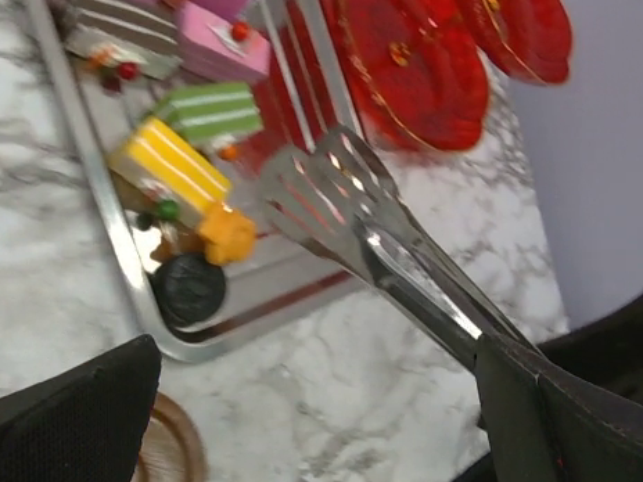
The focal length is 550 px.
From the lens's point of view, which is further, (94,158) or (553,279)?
(553,279)

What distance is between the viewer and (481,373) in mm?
139

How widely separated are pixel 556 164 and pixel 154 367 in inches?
28.47

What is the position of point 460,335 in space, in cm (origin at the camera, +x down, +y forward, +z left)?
(4.8, 27.1, -7.1)

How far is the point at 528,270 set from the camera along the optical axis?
0.680 meters

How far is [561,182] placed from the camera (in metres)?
0.747

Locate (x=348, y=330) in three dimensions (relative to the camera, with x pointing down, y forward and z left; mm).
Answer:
(74, 445, -22)

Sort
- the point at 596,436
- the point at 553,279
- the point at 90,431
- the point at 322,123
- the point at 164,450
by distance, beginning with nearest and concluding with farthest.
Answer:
the point at 596,436
the point at 90,431
the point at 164,450
the point at 322,123
the point at 553,279

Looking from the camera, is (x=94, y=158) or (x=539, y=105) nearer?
(x=94, y=158)

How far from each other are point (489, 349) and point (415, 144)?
0.412 metres

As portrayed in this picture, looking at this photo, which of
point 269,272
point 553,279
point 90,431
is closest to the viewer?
point 90,431

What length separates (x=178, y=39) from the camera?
0.361 meters

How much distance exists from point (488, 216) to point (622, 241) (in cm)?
21.1

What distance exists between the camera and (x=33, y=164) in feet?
1.016

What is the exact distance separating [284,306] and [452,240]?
0.814 feet

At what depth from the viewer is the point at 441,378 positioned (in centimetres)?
51.4

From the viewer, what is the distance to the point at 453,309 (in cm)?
27.1

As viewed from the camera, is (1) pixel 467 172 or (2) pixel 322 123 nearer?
(2) pixel 322 123

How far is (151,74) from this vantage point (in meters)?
0.360

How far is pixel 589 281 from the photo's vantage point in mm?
735

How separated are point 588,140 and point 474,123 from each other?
8.92 inches

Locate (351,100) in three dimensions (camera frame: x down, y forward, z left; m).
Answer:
(-0.126, 0.498, -0.027)

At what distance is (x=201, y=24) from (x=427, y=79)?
308 mm
